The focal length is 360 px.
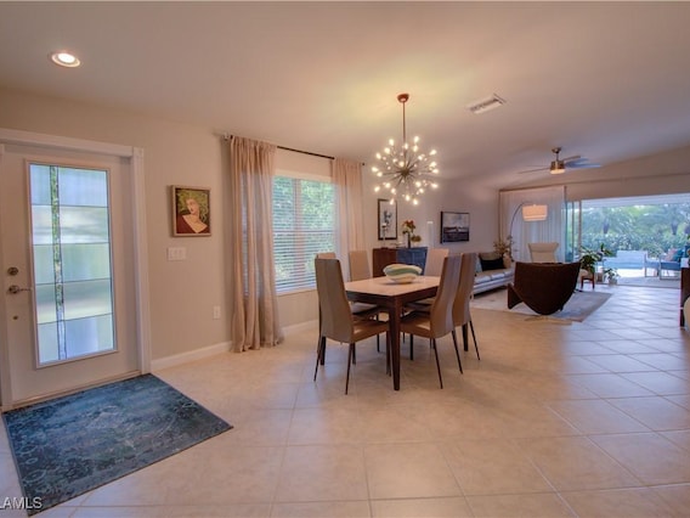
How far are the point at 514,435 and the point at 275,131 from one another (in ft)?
11.6

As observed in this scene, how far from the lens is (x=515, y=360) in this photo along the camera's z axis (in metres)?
3.47

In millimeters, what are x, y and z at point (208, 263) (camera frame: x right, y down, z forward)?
(-1431, 44, 3732)

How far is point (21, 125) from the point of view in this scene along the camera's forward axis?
266cm

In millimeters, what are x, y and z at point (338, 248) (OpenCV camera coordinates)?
(-94, -146, 5001)

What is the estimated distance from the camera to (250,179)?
3.92 m

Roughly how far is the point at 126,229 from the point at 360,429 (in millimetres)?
2658

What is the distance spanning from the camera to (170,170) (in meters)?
3.43

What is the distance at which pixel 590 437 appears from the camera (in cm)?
214

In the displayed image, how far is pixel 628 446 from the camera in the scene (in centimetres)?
203

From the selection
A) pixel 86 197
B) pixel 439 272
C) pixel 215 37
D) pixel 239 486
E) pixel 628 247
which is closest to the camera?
pixel 239 486

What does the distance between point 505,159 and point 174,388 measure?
20.7 ft

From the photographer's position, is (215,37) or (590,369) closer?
(215,37)

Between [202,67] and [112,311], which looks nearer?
[202,67]

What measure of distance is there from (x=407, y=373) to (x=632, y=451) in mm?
1615

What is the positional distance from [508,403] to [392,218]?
391 centimetres

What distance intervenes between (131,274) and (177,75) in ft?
5.80

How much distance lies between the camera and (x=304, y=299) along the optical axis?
4766mm

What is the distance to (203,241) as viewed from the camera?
369 centimetres

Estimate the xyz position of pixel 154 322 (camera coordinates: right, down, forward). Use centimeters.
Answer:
(-180, 60, 338)

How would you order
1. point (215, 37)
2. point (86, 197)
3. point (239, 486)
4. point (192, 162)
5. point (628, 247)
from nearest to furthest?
point (239, 486) → point (215, 37) → point (86, 197) → point (192, 162) → point (628, 247)

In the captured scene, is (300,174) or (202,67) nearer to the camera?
(202,67)

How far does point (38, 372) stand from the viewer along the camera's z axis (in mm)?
2835
